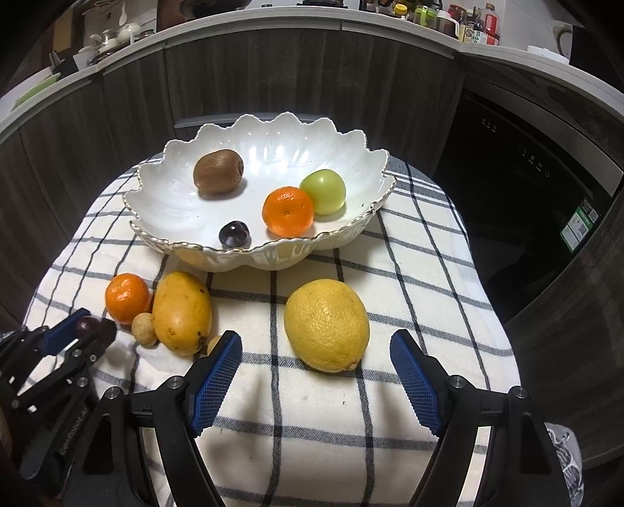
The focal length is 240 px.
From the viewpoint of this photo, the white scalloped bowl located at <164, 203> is 22.9 cm away.
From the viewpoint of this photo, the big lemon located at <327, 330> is 13.1 cm away.
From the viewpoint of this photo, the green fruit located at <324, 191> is 22.3 cm away.
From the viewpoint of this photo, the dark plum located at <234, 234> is 20.2 cm away.
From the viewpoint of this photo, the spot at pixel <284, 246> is 14.5 cm away.
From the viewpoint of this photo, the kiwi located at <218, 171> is 23.8 cm away.
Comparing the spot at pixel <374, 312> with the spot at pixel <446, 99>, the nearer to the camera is the spot at pixel <374, 312>.
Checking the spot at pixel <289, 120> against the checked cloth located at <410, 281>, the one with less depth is the checked cloth located at <410, 281>.
